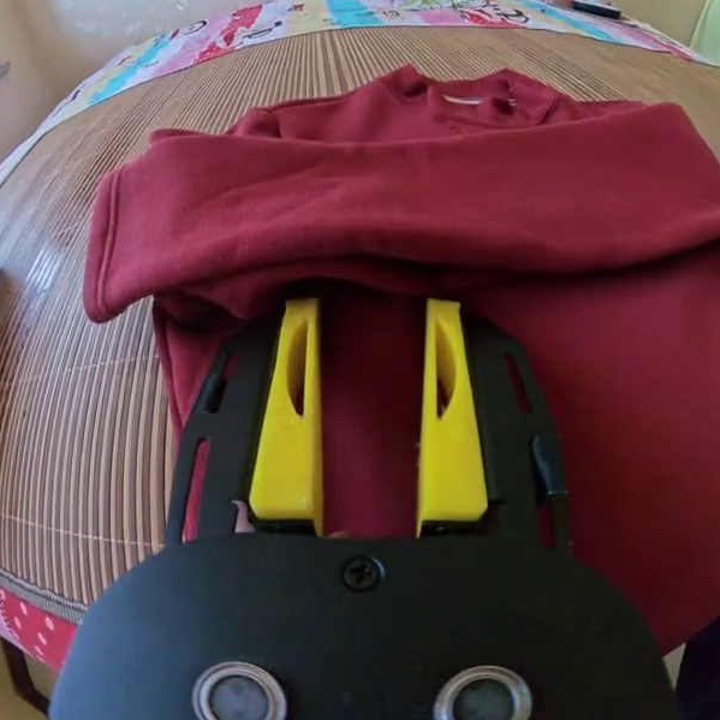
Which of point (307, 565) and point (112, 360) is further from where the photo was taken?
point (112, 360)

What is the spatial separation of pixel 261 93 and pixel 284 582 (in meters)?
0.522

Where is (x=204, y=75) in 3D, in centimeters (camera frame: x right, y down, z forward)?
(-31.1, -53.0, 46.0)

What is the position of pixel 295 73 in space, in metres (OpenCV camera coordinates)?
(-0.105, -0.422, 0.385)

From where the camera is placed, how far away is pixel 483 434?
0.079m

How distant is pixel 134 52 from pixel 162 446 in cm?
167.5

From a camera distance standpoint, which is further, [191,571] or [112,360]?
[112,360]

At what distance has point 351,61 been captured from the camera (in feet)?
1.277

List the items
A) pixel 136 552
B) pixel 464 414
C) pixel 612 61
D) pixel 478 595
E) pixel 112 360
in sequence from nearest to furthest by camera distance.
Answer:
pixel 478 595, pixel 464 414, pixel 136 552, pixel 112 360, pixel 612 61

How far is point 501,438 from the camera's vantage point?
78 mm

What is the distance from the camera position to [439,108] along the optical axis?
258 millimetres

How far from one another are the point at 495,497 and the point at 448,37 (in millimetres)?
755

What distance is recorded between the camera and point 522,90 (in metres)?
0.267

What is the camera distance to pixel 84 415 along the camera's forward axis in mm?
180

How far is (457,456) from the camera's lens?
0.249ft

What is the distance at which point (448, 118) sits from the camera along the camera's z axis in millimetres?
251

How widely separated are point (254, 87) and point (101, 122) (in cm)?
38.4

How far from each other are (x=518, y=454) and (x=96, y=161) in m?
0.601

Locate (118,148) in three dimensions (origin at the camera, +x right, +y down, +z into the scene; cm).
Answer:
(-36.7, -29.5, 36.2)

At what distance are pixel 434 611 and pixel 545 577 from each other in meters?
0.020

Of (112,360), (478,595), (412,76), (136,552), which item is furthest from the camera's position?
(412,76)

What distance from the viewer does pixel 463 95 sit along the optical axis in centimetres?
28.2

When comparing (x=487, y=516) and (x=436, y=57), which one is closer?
(x=487, y=516)
